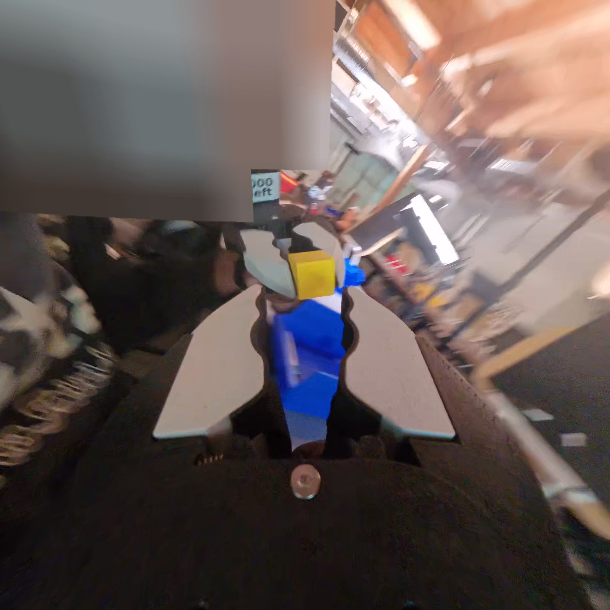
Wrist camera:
### camera to the point at [411, 105] distance pls
I need it in m. A rough figure will do. Answer in JSON.
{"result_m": 4.2}

### camera to the point at [520, 235] distance pls
I need it in m. A rough figure will do. Answer in JSON.
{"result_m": 4.8}

### Between the point at [137, 422] and the point at [599, 581], how far is it (m)? A rough figure will do. Answer in JSON.
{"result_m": 2.1}

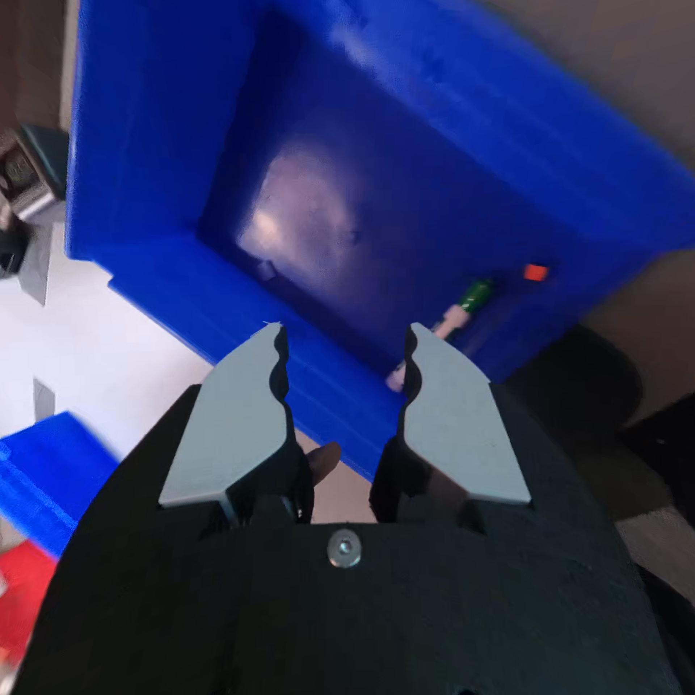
### camera to the point at [441, 154] distance pls
I need it in m. A rough figure will do. Answer in JSON.
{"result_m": 0.2}

### camera to the point at [73, 372] distance pls
I need it in m. A rough figure will do. Answer in JSON.
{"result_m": 0.5}

### Between the point at [441, 154] and the point at [73, 372], how far is it (m)? A rough figure will do. Answer in JSON.
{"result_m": 0.6}

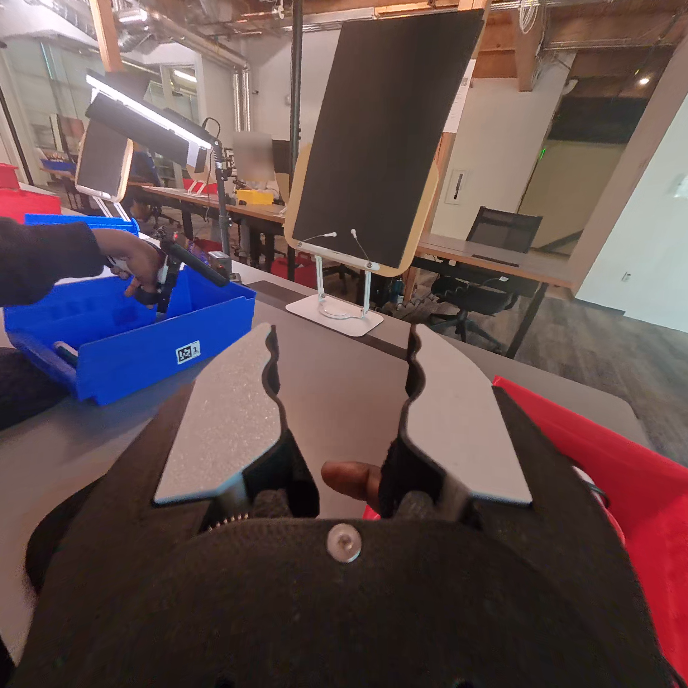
### camera to the point at [263, 214] distance pls
I need it in m. A rough figure will do. Answer in JSON.
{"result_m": 2.2}

### camera to the point at [48, 209] distance pls
I need it in m. A rough figure will do. Answer in JSON.
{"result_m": 1.2}

### Between the point at [48, 209] and the point at [320, 118], how far is it (m)? A rough figure will do. Answer in JSON.
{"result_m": 1.3}

